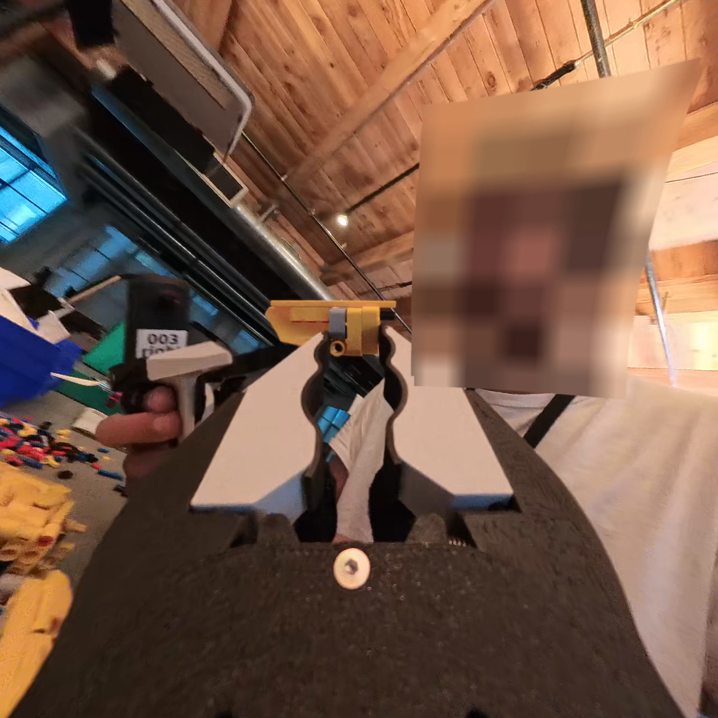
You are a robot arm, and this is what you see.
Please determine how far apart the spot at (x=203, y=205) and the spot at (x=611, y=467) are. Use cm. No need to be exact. I get 564 centimetres.
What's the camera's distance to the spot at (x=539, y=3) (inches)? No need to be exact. Somewhere near 65 inches.
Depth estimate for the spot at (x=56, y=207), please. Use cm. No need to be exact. Estimated at 495 centimetres.
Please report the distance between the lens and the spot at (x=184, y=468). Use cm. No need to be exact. That's 7 centimetres.
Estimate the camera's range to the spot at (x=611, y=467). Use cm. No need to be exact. Maybe 29 centimetres.
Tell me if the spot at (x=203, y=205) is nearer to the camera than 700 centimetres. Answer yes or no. yes
